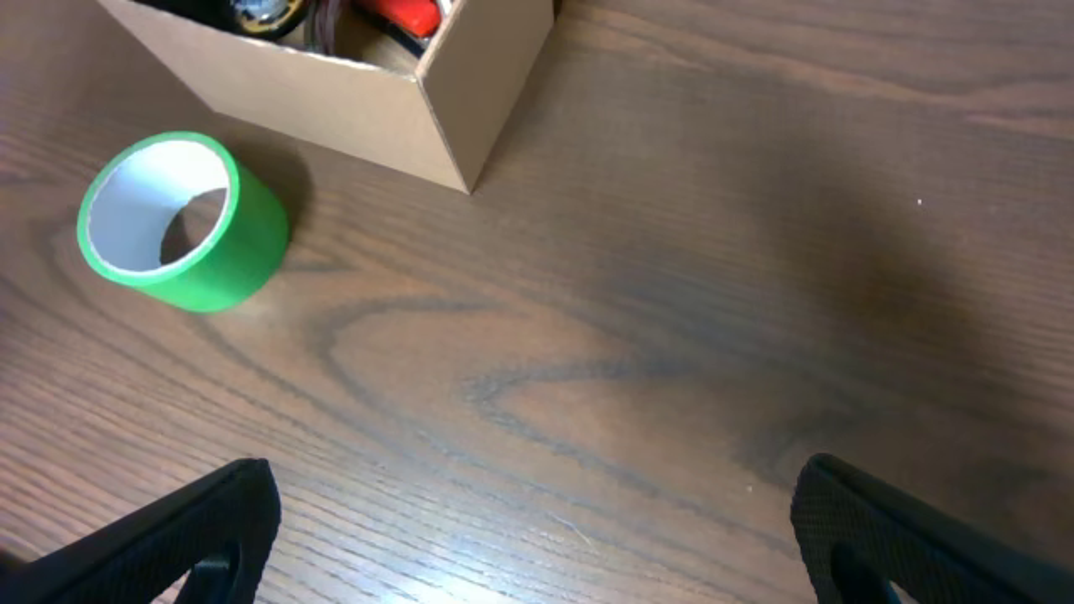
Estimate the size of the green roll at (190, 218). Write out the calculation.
Physical size ≈ 8.1 cm
Edges: (127, 286), (239, 166)
Apparent size = √((239 - 127)² + (286 - 166)²) = 164 px
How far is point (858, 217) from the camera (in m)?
0.290
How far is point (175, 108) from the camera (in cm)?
36.2
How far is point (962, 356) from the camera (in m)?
0.263
